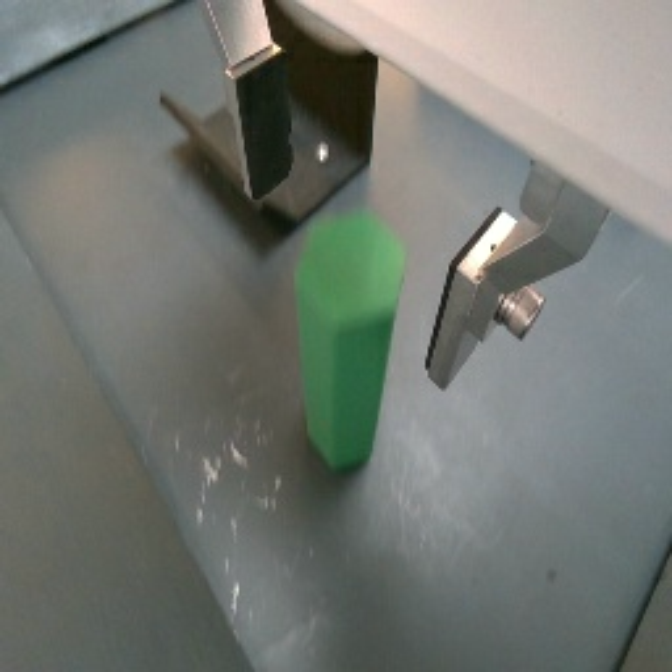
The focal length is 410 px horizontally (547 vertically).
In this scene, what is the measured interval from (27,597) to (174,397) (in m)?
0.103

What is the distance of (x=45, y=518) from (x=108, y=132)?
10.29 inches

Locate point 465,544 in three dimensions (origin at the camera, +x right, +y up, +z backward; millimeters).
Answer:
(68, -77, -201)

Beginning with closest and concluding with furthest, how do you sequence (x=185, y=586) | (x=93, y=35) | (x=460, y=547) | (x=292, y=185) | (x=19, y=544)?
(x=19, y=544), (x=185, y=586), (x=460, y=547), (x=292, y=185), (x=93, y=35)

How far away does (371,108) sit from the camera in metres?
0.289

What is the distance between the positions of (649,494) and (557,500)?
0.157ft

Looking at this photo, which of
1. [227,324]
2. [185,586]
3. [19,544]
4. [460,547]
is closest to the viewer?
[19,544]

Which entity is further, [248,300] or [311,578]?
[248,300]

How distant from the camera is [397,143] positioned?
330mm

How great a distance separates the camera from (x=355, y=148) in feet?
1.031

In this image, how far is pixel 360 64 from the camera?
0.272 m

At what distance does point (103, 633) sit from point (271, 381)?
0.120m

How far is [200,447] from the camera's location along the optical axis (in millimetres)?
223

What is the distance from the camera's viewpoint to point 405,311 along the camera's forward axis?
26.1 centimetres

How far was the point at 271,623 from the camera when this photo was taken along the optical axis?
0.615 ft

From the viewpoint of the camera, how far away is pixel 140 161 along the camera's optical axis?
32.3 centimetres

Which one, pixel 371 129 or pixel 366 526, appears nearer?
pixel 366 526

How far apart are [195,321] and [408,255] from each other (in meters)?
0.144

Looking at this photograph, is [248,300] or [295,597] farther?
[248,300]

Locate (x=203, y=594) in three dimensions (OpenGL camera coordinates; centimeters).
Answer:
(-5.6, -8.6, -18.1)

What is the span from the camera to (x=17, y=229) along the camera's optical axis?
11.56 inches

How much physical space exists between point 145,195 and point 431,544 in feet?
0.875

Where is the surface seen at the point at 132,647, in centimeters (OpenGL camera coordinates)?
(-7.3, -8.8, -15.2)
